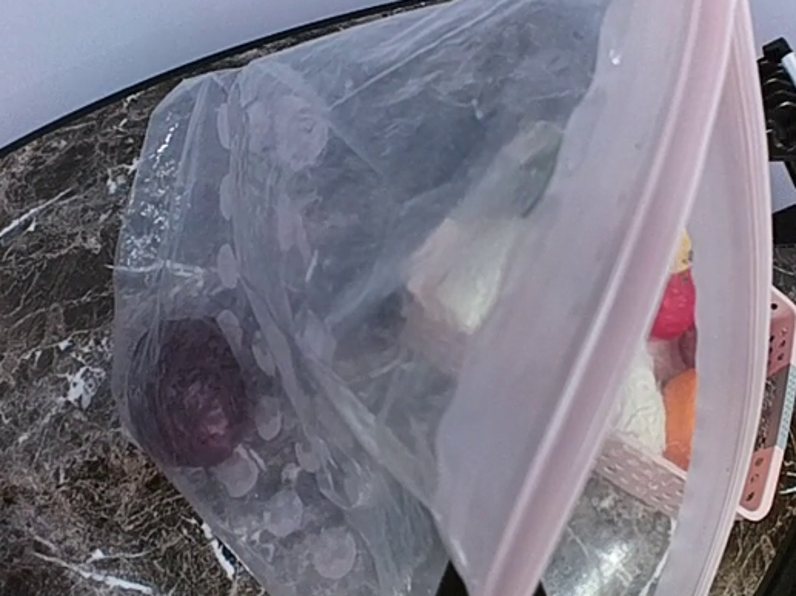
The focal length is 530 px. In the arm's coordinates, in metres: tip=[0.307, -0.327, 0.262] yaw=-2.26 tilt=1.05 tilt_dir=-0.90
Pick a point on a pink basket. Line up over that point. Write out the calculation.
Pink basket: at (653, 479)
Going straight down, the gripper lands at: (359, 562)
Error right in the image ≈ 0.188 m
Error up in the image ≈ 0.052 m
Image right, in the arm's axes = (cos(yaw), sin(yaw)) = (cos(-2.26), sin(-2.26)) = (-0.636, -0.772)
Image up, in the arm's axes = (-sin(yaw), cos(yaw)) = (0.772, -0.636)
Move = error right × image right + error up × image up = 0.188 × (-0.636, -0.772) + 0.052 × (0.772, -0.636) = (-0.079, -0.178) m
New position = tip + move = (0.307, -0.327) + (-0.079, -0.178) = (0.228, -0.505) m
Distance to move = √((-0.079)² + (-0.178)²) = 0.195 m
Lined up before moving (within 0.02 m)? 0.195 ≥ 0.02, so no
